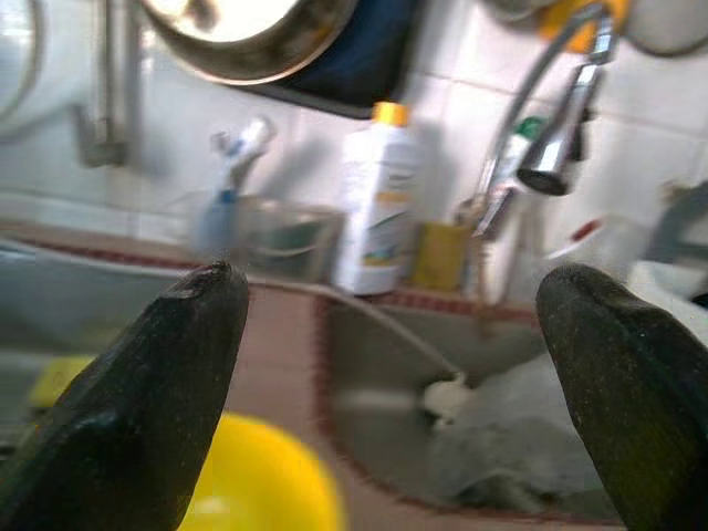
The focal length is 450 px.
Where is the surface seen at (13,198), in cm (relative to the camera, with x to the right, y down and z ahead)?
(-43.1, -7.9, 56.4)

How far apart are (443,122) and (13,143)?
1.764ft

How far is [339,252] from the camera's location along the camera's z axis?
0.547 metres

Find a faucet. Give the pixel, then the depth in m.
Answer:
(553, 133), 0.384 m

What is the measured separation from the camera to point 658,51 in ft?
1.888

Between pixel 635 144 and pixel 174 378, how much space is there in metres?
0.722

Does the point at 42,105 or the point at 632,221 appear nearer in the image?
the point at 42,105

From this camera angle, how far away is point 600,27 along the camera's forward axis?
403mm

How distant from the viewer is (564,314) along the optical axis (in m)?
0.089

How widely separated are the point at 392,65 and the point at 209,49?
205 mm

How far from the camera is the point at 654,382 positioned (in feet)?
0.208

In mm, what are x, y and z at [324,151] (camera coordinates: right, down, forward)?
(-37, -144, 586)

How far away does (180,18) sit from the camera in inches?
18.44

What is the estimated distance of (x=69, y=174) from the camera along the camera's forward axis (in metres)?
0.562

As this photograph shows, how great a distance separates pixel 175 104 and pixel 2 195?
0.249 m

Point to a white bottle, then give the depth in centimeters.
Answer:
(377,210), 51.5 centimeters

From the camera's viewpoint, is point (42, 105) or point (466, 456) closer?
point (466, 456)

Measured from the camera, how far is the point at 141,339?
0.067m

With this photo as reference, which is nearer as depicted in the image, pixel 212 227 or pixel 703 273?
pixel 212 227

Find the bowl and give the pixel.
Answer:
(259, 476)
